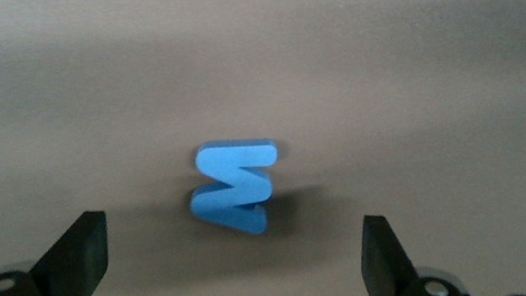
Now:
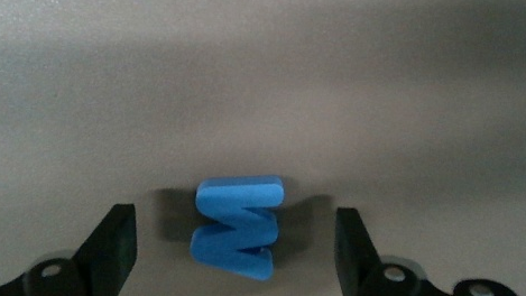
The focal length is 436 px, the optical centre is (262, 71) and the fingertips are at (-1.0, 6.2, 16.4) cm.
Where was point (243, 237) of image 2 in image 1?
[239, 194]
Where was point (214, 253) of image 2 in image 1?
[211, 209]
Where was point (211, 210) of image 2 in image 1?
[209, 169]
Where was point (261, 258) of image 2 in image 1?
[256, 214]
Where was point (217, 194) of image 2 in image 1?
[214, 155]
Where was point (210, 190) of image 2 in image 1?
[207, 151]
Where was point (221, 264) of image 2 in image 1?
[217, 218]
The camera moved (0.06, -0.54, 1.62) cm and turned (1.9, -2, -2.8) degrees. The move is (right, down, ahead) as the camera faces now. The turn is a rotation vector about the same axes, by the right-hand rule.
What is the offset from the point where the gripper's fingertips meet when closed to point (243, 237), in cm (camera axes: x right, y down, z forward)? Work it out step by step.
Same point in image 1: (239, 194)
Lens distortion: small
With the camera's turn undone = (239, 194) rotated by (-1.9, 2, 2.8) degrees = (248, 209)
Parallax in y = 209 − 237 = -28 px
Pixels from centre = 209 − 71 = 138 px
Depth = (focal length × move down − pixels from centre × move ahead) / parallax = (436 × (-0.54) − 138 × 1.62) / (-28) = (-235.44 − 223.56) / (-28) = -459 / (-28) = 16.4 cm
Right of the camera = (x − centre x) × depth / focal length = (243 − 262) × 16.4 / 436 = -0.7 cm
Down from the camera = (y − centre y) × depth / focal length = (237 − 71) × 16.4 / 436 = 6.2 cm
From the fingertips = (right, down, depth) − fingertips = (-0.7, 6.2, 16.4) − (-1.0, 6.2, 16.4) = (0.3, 0.0, 0.0) cm
Between the fingers? yes
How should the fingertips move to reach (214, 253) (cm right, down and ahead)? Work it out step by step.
Same point in image 1: (211, 209)
Lens distortion: small
With the camera's turn undone = (211, 209) rotated by (-1.9, 2, 2.8) degrees = (219, 222)
Parallax in y = 222 − 253 = -31 px
Pixels from centre = 222 − 71 = 151 px
Depth = (focal length × move down − pixels from centre × move ahead) / parallax = (436 × (-0.54) − 151 × 1.62) / (-31) = (-235.44 − 244.62) / (-31) = -480.06 / (-31) = 15.5 cm
Right of the camera = (x − centre x) × depth / focal length = (214 − 262) × 15.5 / 436 = -1.7 cm
Down from the camera = (y − centre y) × depth / focal length = (253 − 71) × 15.5 / 436 = 6.5 cm
From the fingertips = (right, down, depth) − fingertips = (-1.7, 6.5, 15.5) − (-1.0, 6.2, 16.4) = (-0.7, 0.3, -0.9) cm
Between the fingers? yes
